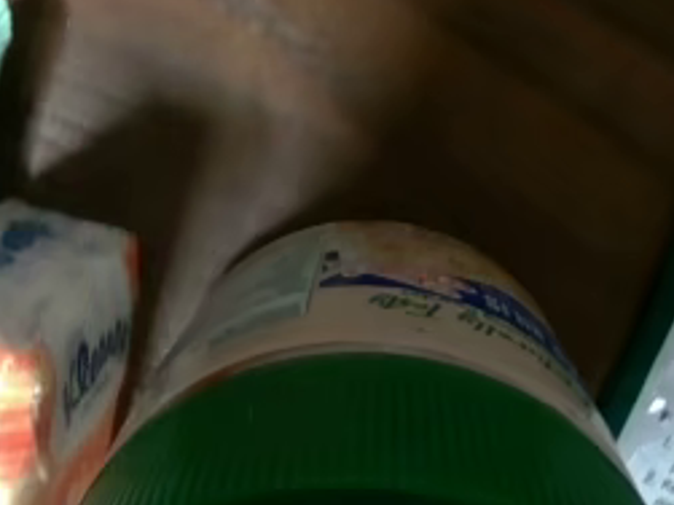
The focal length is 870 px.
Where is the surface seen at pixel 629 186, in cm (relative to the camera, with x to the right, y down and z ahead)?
(4.7, -1.0, 14.0)

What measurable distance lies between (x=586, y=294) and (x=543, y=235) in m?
0.013

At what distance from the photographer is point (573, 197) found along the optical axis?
141 millimetres

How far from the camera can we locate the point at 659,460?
14.3cm

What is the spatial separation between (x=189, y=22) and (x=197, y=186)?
26 millimetres

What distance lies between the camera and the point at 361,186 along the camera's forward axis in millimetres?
143

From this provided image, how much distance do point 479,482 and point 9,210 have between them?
99 mm

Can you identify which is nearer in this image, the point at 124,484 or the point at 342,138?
the point at 124,484

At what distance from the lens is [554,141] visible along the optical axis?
0.455 ft

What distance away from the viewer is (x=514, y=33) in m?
0.135

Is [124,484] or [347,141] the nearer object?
[124,484]

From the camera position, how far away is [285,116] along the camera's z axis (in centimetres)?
14.0

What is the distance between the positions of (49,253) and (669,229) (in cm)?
9.7

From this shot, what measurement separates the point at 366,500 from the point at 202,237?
90mm

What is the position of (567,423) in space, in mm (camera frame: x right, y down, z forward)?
(22, 16, 83)

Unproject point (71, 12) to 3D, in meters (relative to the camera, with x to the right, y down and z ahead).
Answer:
(-0.042, -0.038, 0.138)

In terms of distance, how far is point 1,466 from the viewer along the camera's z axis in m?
0.102

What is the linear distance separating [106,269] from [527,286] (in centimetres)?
6.8

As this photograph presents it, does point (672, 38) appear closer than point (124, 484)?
No

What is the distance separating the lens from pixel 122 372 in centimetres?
13.9

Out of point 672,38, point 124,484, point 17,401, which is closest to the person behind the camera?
point 124,484

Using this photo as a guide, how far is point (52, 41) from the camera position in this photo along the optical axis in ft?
0.458

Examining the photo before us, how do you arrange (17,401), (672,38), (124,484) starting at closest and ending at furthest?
1. (124,484)
2. (17,401)
3. (672,38)
